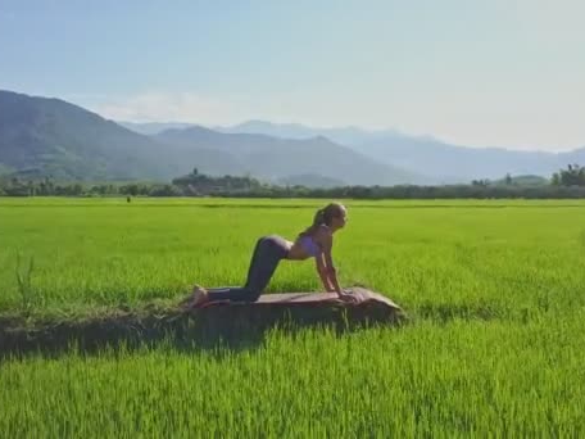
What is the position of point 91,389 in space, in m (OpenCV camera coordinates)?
(-1.18, 1.00, 4.15)

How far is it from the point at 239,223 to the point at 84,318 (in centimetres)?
1445

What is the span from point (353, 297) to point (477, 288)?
221cm

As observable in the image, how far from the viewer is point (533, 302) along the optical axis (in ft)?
23.2

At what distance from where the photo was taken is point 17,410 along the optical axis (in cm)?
379

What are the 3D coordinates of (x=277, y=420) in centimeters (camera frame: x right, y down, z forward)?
(-7, 100, 349)

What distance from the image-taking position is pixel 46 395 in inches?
160

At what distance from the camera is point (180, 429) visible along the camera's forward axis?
11.0 feet

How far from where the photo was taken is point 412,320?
635 cm

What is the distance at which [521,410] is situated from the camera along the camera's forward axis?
350cm

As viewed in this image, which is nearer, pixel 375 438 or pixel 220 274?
pixel 375 438

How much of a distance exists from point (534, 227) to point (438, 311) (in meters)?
13.8

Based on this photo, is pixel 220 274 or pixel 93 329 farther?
pixel 220 274

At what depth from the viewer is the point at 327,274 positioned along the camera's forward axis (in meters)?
6.00

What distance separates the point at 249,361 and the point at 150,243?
9.28 meters

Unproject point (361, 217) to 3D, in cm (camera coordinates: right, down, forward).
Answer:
(255, -7, 2588)

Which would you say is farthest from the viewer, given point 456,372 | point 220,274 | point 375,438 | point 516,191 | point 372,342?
point 516,191

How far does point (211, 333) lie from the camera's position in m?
5.88

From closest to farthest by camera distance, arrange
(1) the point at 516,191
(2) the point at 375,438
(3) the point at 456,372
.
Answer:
(2) the point at 375,438
(3) the point at 456,372
(1) the point at 516,191

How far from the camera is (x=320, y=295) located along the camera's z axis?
20.8 ft

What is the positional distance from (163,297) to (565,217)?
2079 centimetres

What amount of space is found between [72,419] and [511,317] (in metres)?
4.35
